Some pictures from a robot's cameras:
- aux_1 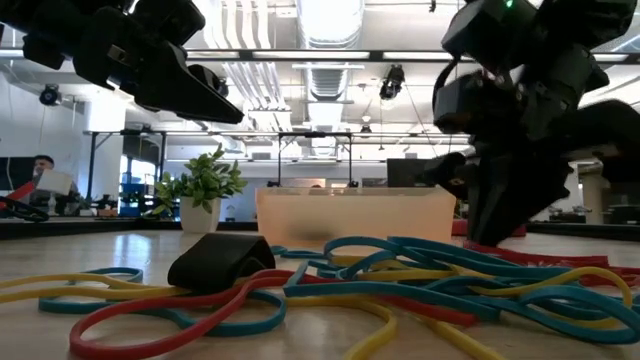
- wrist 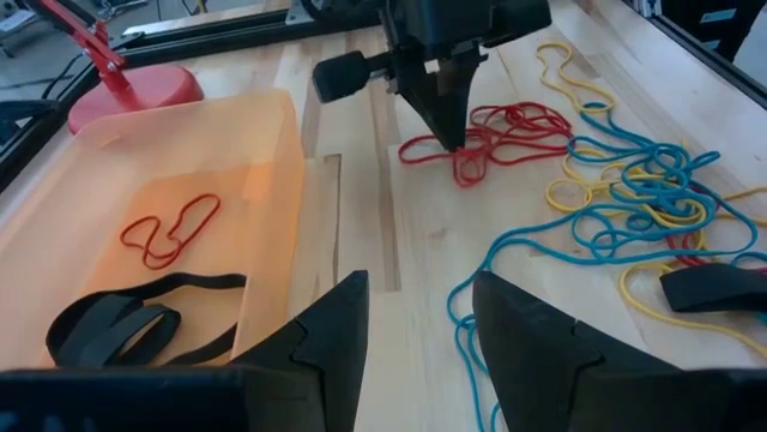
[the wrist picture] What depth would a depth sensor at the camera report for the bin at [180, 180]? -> 365 millimeters
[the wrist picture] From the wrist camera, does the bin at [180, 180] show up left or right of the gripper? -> left
